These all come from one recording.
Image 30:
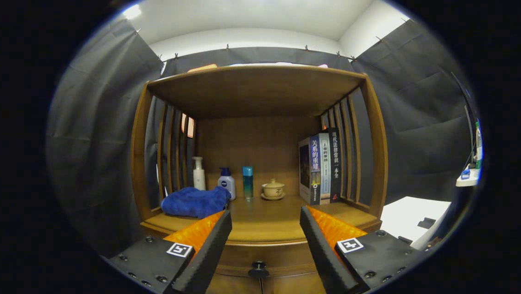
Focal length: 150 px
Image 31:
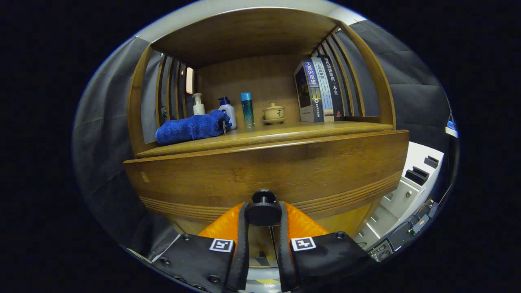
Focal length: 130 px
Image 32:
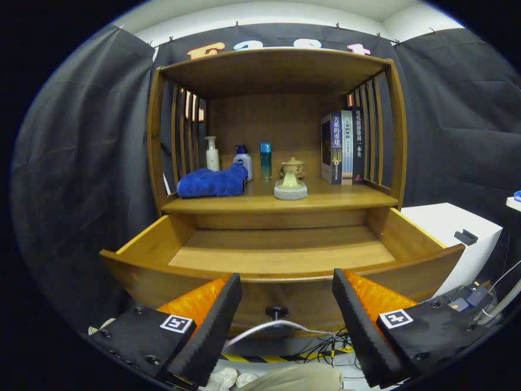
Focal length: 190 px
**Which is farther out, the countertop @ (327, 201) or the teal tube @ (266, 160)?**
The teal tube is more distant.

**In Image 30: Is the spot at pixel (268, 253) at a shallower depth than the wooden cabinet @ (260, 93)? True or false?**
true

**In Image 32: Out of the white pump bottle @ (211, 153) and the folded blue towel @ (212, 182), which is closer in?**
The folded blue towel is nearer the lens.

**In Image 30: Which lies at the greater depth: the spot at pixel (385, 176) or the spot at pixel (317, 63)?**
Farther: the spot at pixel (317, 63)

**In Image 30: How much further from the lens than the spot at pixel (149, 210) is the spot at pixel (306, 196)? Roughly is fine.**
20 cm farther.

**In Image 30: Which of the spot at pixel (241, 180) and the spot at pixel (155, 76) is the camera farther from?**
Probably the spot at pixel (155, 76).

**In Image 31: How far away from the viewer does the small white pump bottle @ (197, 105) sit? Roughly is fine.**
Roughly 44 cm from the viewpoint.

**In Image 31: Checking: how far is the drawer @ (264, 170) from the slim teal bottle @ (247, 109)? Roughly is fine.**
Around 37 cm, point to point.

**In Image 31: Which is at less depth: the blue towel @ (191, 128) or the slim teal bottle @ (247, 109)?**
The blue towel is in front.

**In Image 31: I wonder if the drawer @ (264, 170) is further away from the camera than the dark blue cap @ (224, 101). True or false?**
false

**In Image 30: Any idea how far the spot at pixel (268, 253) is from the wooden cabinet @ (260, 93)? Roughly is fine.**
Around 45 cm.

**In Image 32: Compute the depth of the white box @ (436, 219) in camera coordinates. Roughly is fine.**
51 cm from the camera.

